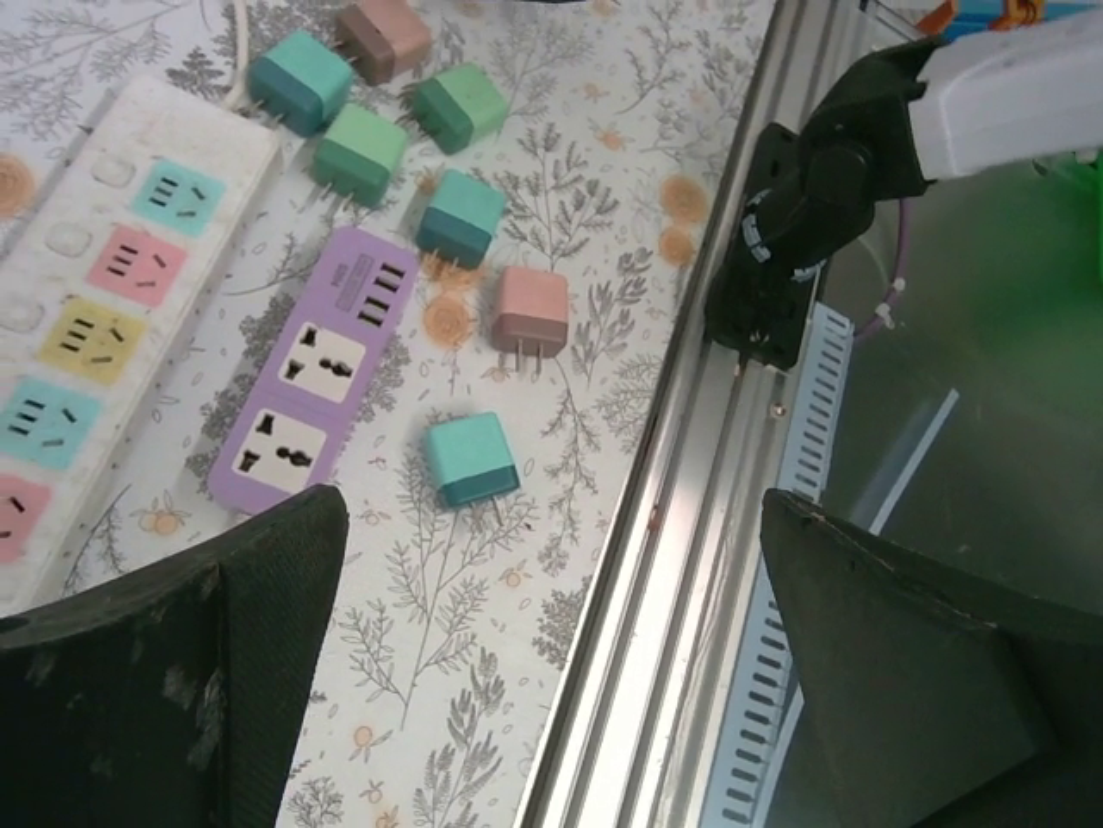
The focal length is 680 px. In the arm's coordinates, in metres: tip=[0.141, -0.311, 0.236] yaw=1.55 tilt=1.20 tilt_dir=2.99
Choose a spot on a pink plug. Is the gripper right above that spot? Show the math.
Pink plug: pixel (535, 309)
Where the gripper would land: (417, 576)
Offset right in the picture ≈ 0.055 m
Offset up in the picture ≈ 0.149 m
Picture right, in the arm's axes = (cos(yaw), sin(yaw)) = (cos(1.55), sin(1.55)) = (0.021, 1.000)
Picture up, in the arm's axes = (-sin(yaw), cos(yaw)) = (-1.000, 0.021)
Move = offset right · picture right + offset up · picture up = 0.055 · (0.021, 1.000) + 0.149 · (-1.000, 0.021) = (-0.148, 0.058) m
Goal = tip + move = (0.141, -0.311) + (-0.148, 0.058) = (-0.007, -0.253) m
Length of the move = √((-0.148)² + 0.058²) = 0.159 m
Lined up (within 0.02 m)? 0.159 ≥ 0.02, so no
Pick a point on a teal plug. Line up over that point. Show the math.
Teal plug: pixel (300, 81)
Where the gripper would land: (417, 576)
Offset right in the picture ≈ -0.088 m
Offset up in the picture ≈ 0.268 m
Picture right, in the arm's axes = (cos(yaw), sin(yaw)) = (cos(1.55), sin(1.55)) = (0.021, 1.000)
Picture up, in the arm's axes = (-sin(yaw), cos(yaw)) = (-1.000, 0.021)
Move = offset right · picture right + offset up · picture up = -0.088 · (0.021, 1.000) + 0.268 · (-1.000, 0.021) = (-0.270, -0.082) m
Goal = tip + move = (0.141, -0.311) + (-0.270, -0.082) = (-0.129, -0.393) m
Length of the move = √((-0.270)² + (-0.082)²) = 0.282 m
Lined up already (within 0.02 m)? 0.282 ≥ 0.02, so no
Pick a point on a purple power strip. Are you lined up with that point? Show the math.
Purple power strip: pixel (281, 449)
Where the gripper would land: (417, 576)
Offset right in the picture ≈ -0.072 m
Offset up in the picture ≈ 0.055 m
Picture right, in the arm's axes = (cos(yaw), sin(yaw)) = (cos(1.55), sin(1.55)) = (0.021, 1.000)
Picture up, in the arm's axes = (-sin(yaw), cos(yaw)) = (-1.000, 0.021)
Move = offset right · picture right + offset up · picture up = -0.072 · (0.021, 1.000) + 0.055 · (-1.000, 0.021) = (-0.057, -0.071) m
Goal = tip + move = (0.141, -0.311) + (-0.057, -0.071) = (0.084, -0.382) m
Length of the move = √((-0.057)² + (-0.071)²) = 0.091 m
Lined up (within 0.02 m)? 0.091 ≥ 0.02, so no
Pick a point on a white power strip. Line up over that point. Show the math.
White power strip: pixel (109, 275)
Where the gripper would land: (417, 576)
Offset right in the picture ≈ -0.158 m
Offset up in the picture ≈ 0.131 m
Picture right, in the arm's axes = (cos(yaw), sin(yaw)) = (cos(1.55), sin(1.55)) = (0.021, 1.000)
Picture up, in the arm's axes = (-sin(yaw), cos(yaw)) = (-1.000, 0.021)
Move = offset right · picture right + offset up · picture up = -0.158 · (0.021, 1.000) + 0.131 · (-1.000, 0.021) = (-0.134, -0.155) m
Goal = tip + move = (0.141, -0.311) + (-0.134, -0.155) = (0.007, -0.466) m
Length of the move = √((-0.134)² + (-0.155)²) = 0.205 m
Lined up already (within 0.02 m)? 0.205 ≥ 0.02, so no
